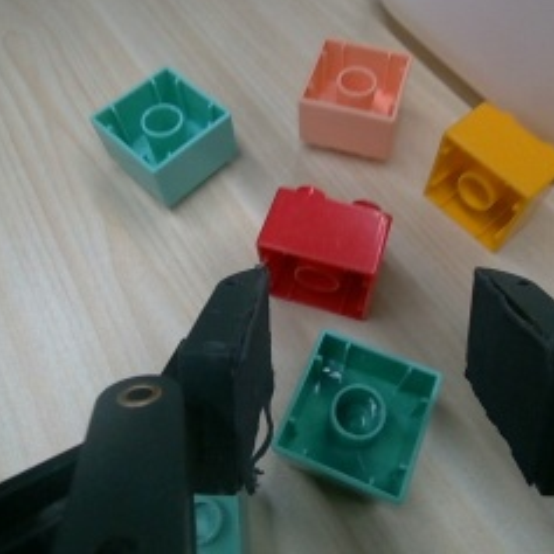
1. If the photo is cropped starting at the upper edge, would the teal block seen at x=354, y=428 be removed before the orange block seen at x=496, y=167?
no
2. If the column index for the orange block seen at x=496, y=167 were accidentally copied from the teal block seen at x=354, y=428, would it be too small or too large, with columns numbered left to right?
too small
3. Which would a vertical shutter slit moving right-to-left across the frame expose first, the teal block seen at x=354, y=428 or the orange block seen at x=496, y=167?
the orange block
